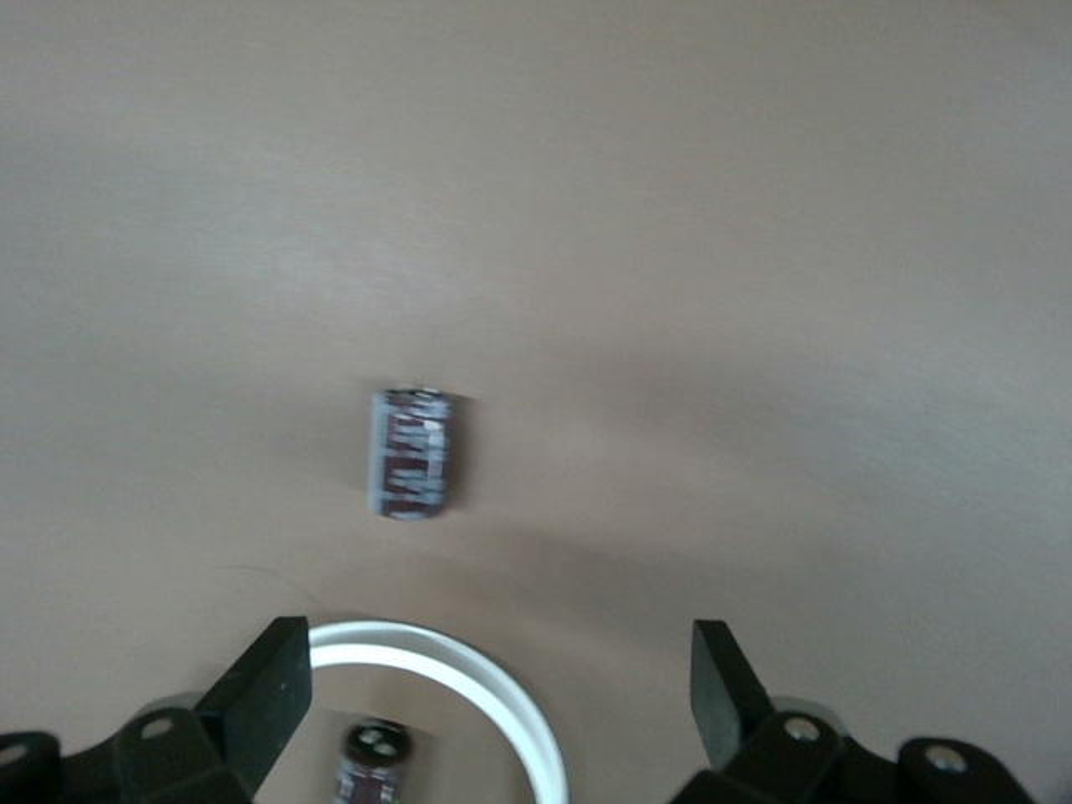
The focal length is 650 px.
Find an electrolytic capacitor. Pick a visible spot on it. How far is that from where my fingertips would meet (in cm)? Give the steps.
Where the fingertips would meet: at (500, 654), depth: about 16.4 cm
Electrolytic capacitor: at (412, 453), depth: about 23.8 cm
Forward = object depth - fingertip depth = 23.8 - 16.4 = 7.4 cm
Right of the fingertips: about -3.7 cm
Down from the fingertips: about -4.6 cm
Straight-line distance = sqrt(forward^2 + right^2 + down^2) = sqrt(7.4^2 + (-3.7)^2 + (-4.6)^2) = 9.5 cm
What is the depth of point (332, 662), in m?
0.255
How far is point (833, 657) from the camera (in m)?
0.273
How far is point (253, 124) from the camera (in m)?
0.250
